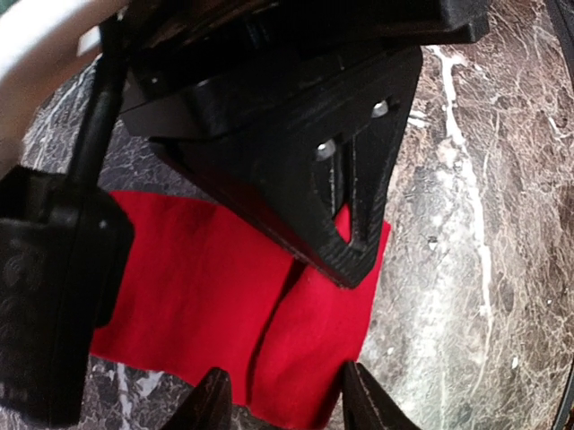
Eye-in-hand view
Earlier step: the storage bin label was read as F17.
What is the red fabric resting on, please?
A dark, marble-patterned surface

From the jaws, how far left or right is the spot seen at (x=206, y=296) in millimeters?
32 mm to the left

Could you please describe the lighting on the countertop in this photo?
Light reflects off the shiny countertop, leaving a bright, glossy patch on the right side.

Tell me the along-axis distance from the gripper's tips to the spot seen at (x=206, y=296). Answer in millimeters.
approx. 34 mm

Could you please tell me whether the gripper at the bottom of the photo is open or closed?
Open, at least partly

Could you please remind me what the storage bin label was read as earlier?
F17

